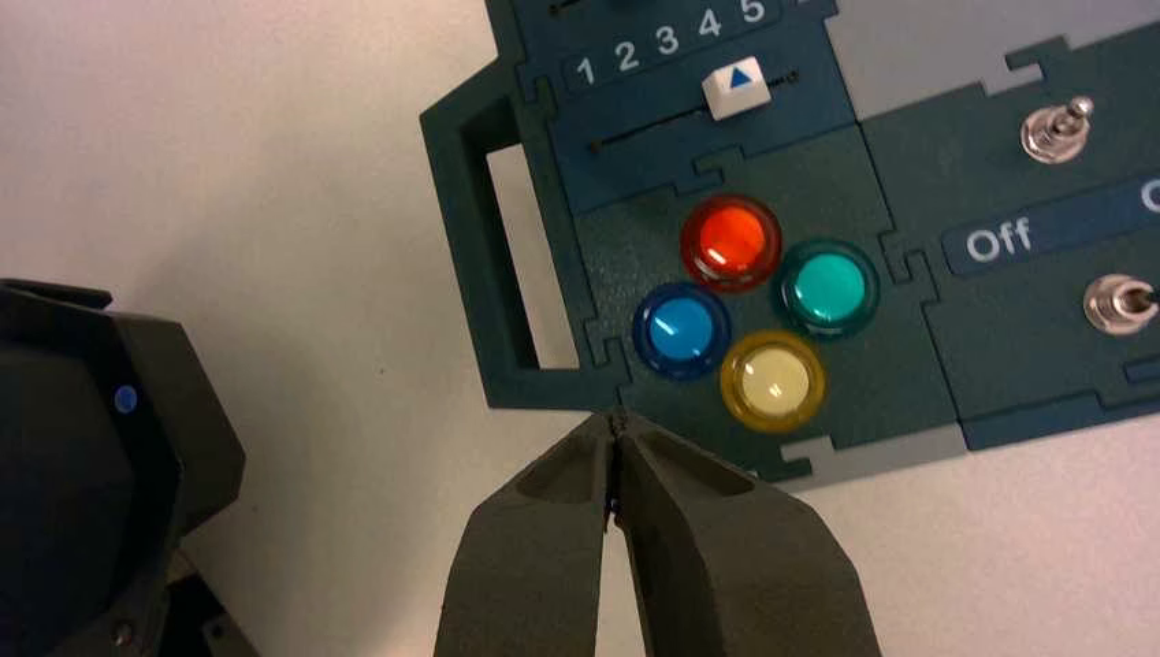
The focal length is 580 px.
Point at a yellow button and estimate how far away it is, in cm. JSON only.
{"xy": [770, 368], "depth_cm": 17.9}
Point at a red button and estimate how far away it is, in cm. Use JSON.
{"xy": [731, 236], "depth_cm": 18.3}
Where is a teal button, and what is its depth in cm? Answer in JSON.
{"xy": [832, 281], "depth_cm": 17.6}
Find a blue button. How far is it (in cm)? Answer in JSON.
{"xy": [679, 322], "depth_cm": 18.5}
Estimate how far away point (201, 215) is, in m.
0.35
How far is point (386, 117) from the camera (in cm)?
32.0
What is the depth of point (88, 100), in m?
0.38
